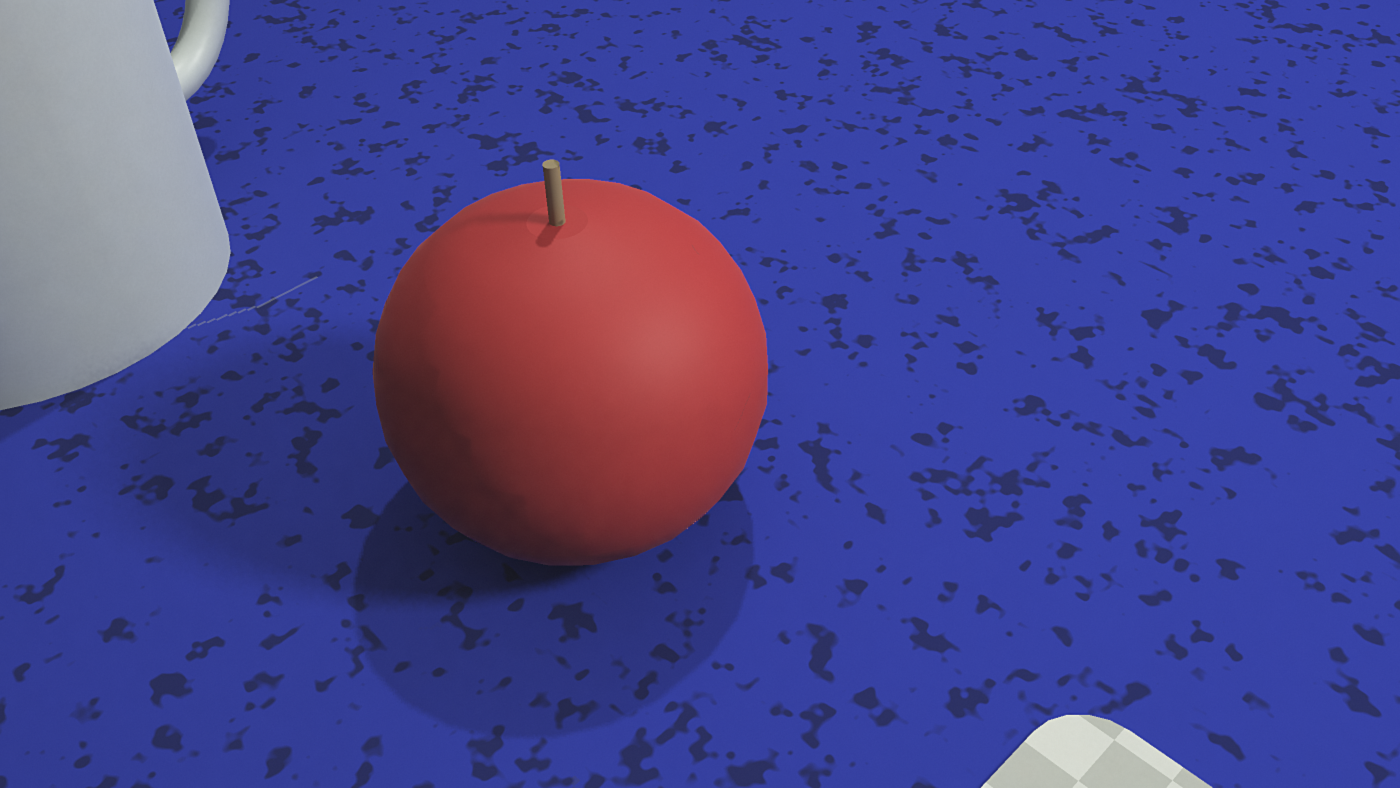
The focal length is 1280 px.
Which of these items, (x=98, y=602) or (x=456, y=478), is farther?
(x=98, y=602)

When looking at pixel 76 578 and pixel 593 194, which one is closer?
pixel 593 194

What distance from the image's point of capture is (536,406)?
183mm

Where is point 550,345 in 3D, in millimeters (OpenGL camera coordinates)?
(-21, 7, -183)

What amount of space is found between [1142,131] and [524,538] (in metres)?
0.211

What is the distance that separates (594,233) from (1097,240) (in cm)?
14.6

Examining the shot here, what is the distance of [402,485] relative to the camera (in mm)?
237

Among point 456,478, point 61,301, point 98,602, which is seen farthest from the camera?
point 61,301

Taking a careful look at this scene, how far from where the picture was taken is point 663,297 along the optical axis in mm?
189

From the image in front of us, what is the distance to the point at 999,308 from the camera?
0.897ft

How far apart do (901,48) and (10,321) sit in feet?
0.781

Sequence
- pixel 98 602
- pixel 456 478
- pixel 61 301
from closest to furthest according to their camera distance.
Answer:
pixel 456 478
pixel 98 602
pixel 61 301

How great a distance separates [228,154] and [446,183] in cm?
6.0

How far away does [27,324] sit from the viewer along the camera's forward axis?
246 mm

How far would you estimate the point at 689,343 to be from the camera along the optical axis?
189 millimetres

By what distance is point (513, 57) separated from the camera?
0.362 meters

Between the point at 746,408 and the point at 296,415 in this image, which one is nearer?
the point at 746,408

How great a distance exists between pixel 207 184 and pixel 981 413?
17.3 cm

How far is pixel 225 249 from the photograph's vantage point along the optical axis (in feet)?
0.949

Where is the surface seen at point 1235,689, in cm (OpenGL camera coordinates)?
(8.4, -4.7, -20.1)

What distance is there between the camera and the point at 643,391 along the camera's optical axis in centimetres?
18.5

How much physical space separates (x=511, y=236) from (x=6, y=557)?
11.3cm

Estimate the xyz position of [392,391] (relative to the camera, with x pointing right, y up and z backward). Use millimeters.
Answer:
(-47, 0, -195)
